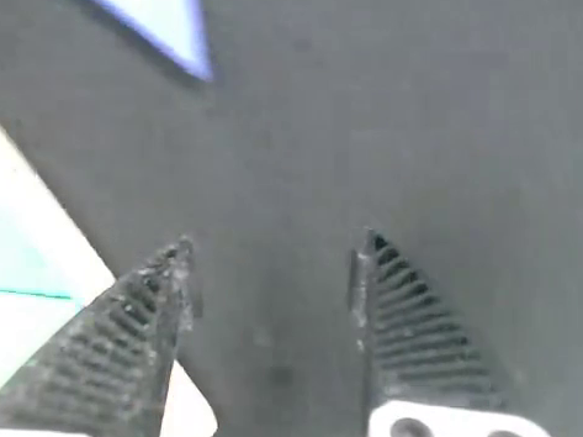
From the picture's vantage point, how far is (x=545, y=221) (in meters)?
0.216

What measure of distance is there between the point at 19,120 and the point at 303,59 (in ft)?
0.292

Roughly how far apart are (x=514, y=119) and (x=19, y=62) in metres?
0.167

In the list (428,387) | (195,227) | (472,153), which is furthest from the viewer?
(472,153)

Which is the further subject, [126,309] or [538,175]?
[538,175]

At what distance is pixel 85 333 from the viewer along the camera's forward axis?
0.094 metres

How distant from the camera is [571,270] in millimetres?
223

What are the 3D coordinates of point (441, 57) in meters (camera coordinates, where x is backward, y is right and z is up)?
(-0.195, 0.052, 0.055)

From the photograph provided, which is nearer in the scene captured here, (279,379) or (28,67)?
(28,67)

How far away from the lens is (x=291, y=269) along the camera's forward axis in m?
0.186

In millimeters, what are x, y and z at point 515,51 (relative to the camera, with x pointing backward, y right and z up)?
(-204, 80, 60)

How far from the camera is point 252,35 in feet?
0.566

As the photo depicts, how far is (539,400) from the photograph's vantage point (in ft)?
0.744

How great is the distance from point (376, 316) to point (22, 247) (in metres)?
0.107

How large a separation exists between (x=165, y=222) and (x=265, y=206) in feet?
0.106

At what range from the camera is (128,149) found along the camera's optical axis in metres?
0.165

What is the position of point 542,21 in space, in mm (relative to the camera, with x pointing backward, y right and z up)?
(-206, 90, 71)

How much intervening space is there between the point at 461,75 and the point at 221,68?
0.085m

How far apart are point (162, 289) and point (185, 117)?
0.251 ft

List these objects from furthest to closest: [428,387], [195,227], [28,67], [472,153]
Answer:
[472,153] → [195,227] → [28,67] → [428,387]

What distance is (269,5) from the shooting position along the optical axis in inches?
6.82

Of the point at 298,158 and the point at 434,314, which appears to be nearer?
the point at 434,314

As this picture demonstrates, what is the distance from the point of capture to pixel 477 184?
0.672 ft
